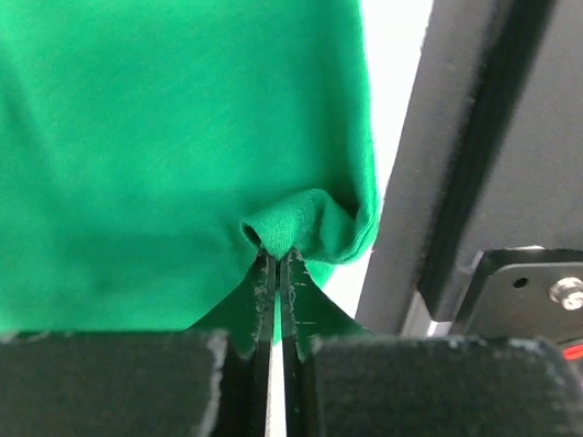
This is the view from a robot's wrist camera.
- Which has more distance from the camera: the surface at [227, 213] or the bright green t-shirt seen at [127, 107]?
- the surface at [227, 213]
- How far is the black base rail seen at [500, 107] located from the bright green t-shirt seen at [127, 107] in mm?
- 121 millimetres
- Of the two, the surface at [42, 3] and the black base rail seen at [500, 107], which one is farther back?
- the black base rail seen at [500, 107]
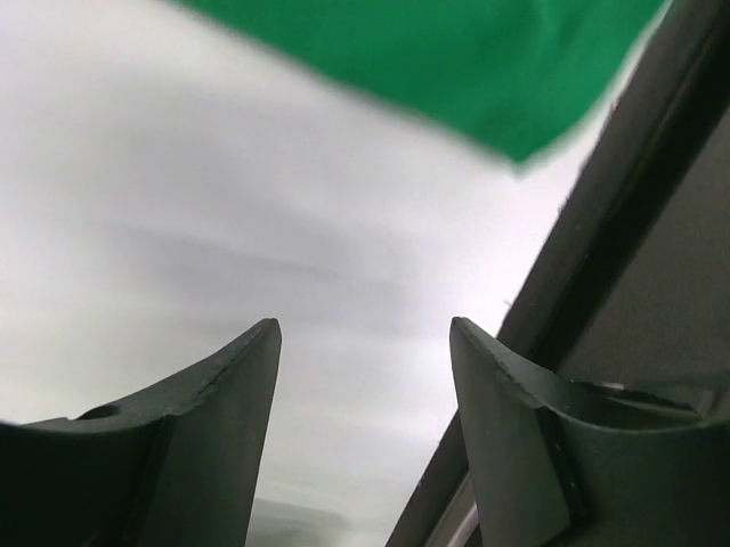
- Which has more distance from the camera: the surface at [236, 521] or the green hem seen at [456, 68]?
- the green hem seen at [456, 68]
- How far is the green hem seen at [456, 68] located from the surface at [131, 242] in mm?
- 136 millimetres
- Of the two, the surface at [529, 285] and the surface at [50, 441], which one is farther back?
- the surface at [529, 285]
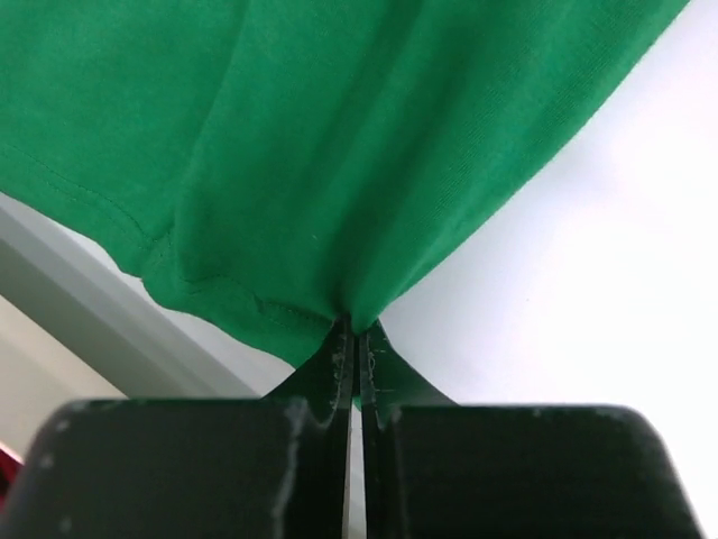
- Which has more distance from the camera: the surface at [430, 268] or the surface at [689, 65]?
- the surface at [430, 268]
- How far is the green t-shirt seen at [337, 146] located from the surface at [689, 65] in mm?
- 86 millimetres
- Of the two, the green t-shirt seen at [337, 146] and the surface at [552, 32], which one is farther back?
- the green t-shirt seen at [337, 146]
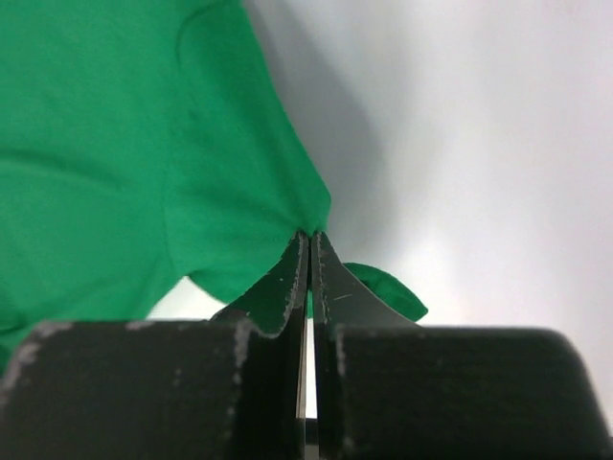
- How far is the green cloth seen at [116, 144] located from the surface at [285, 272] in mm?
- 187 millimetres
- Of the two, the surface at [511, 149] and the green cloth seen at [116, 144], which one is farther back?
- the green cloth seen at [116, 144]
